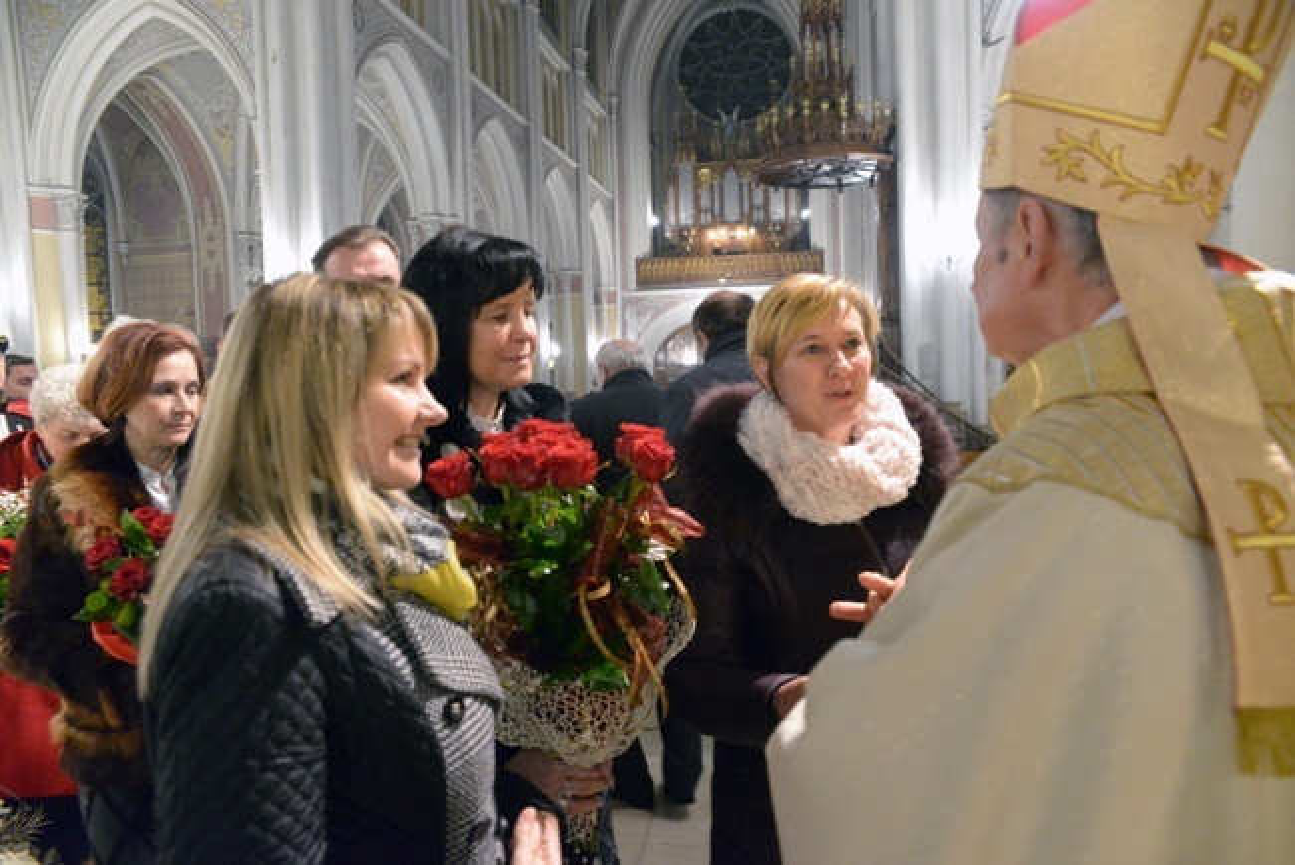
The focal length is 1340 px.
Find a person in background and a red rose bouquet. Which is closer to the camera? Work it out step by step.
Person in background: at (676, 413), depth ≈ 382.1 cm
Red rose bouquet: at (570, 582), depth ≈ 189.6 cm
Depths: 189.6 < 382.1
Closer: red rose bouquet
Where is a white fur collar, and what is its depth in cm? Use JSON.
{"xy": [833, 465], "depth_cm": 219.5}
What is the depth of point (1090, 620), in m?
1.479
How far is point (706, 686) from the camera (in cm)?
215.7
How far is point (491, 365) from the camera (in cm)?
248.6
